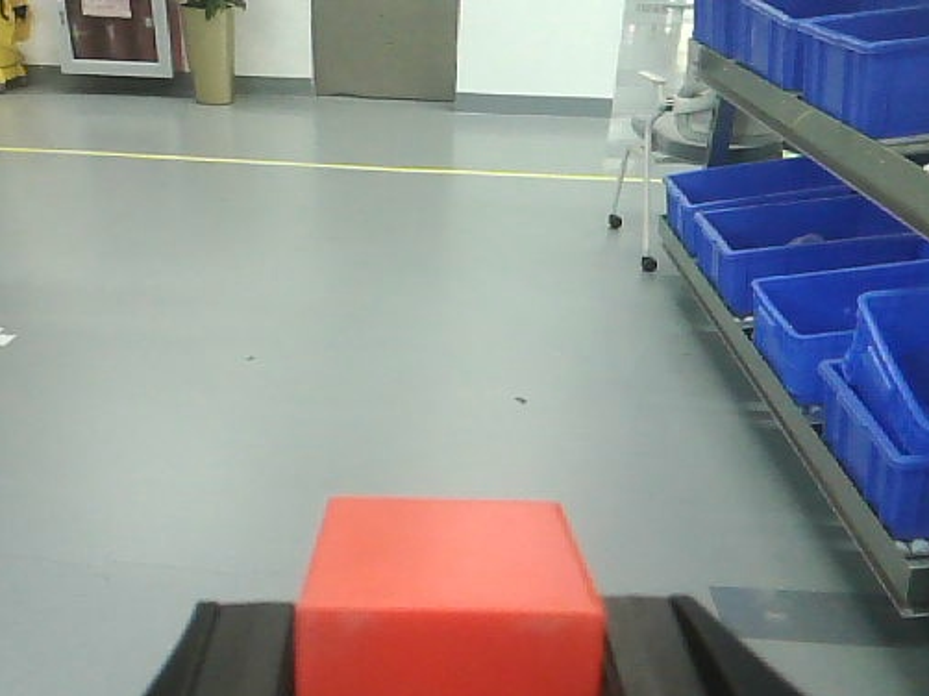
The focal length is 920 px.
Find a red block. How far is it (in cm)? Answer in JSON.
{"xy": [448, 624], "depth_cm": 10.0}
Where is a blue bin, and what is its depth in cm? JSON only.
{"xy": [805, 313], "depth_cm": 195.2}
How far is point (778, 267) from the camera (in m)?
2.095
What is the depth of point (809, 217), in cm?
232.0
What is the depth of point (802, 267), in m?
2.095
